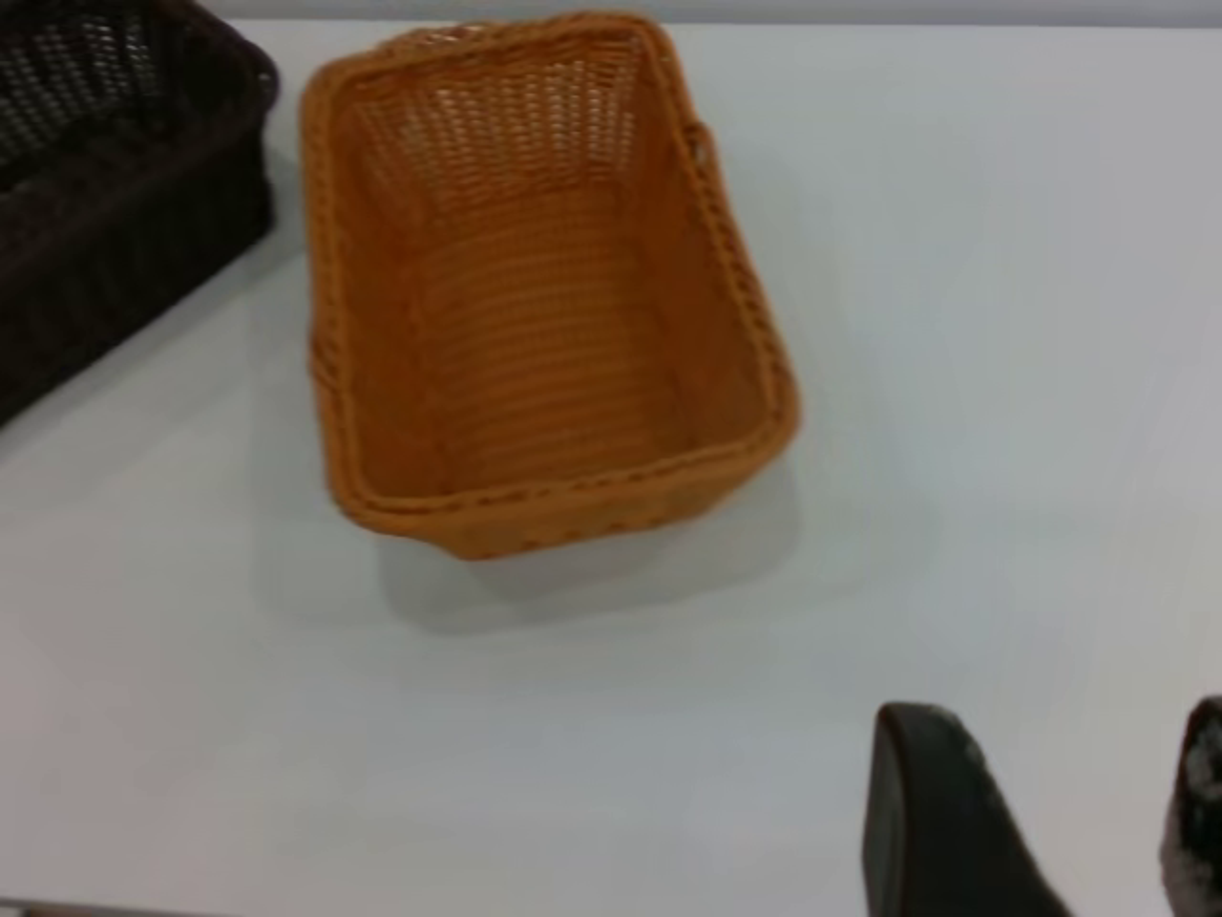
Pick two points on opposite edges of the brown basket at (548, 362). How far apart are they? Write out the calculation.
Actual size ≈ 19.6 cm
Opposite edges: (315, 319), (740, 241)
Size in pixels = √((740 - 315)² + (319 - 241)²) = 432 px
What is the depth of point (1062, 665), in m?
0.498
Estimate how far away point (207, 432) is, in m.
0.595
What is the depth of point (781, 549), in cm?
53.8
